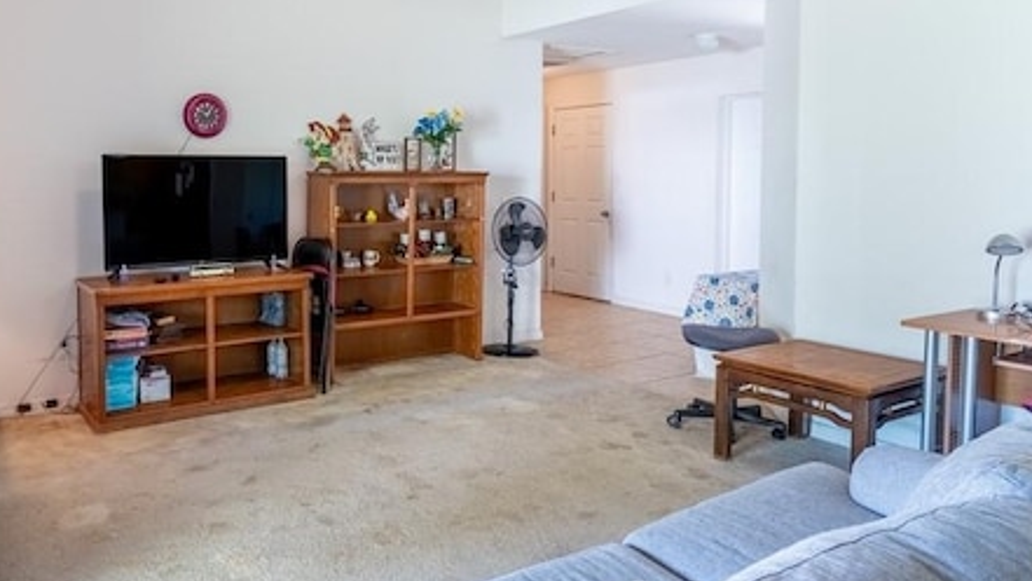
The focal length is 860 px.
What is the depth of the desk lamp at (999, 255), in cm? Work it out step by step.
Endpoints: (1017, 235), (987, 321)
Real size ≈ 33.7 cm
Apparent size = √((1017 − 987)² + (321 − 235)²) = 91 px
Distance from the camera = focal length × real size ÷ apparent size = 860 × 33.7 ÷ 91 = 318.5 cm
